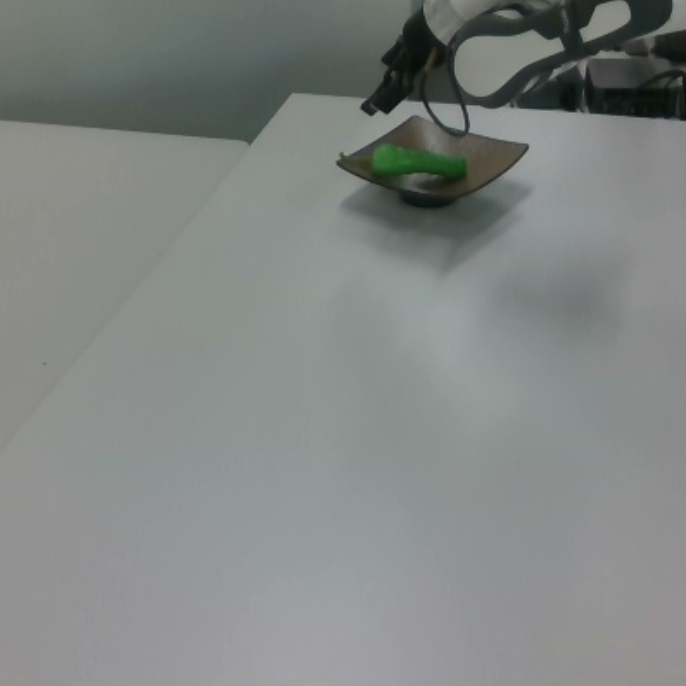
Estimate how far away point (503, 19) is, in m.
1.17
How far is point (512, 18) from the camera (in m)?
1.17
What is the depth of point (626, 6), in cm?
105.0
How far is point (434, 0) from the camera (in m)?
1.29
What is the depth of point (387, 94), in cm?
138.1
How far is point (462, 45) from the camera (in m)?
1.19
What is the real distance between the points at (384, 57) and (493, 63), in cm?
35.1
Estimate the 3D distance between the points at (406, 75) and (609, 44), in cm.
33.3
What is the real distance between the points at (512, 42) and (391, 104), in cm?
26.9
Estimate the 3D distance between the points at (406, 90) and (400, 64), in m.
0.04
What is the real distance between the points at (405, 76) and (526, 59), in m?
0.25
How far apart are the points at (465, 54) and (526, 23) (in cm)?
7.7
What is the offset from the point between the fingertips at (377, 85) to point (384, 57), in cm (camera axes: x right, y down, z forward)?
1.1, -4.2, 1.1
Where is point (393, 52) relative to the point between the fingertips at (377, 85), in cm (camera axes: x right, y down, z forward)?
2.1, -4.5, -0.3
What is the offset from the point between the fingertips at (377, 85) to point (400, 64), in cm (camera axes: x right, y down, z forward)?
1.7, -0.2, -9.0
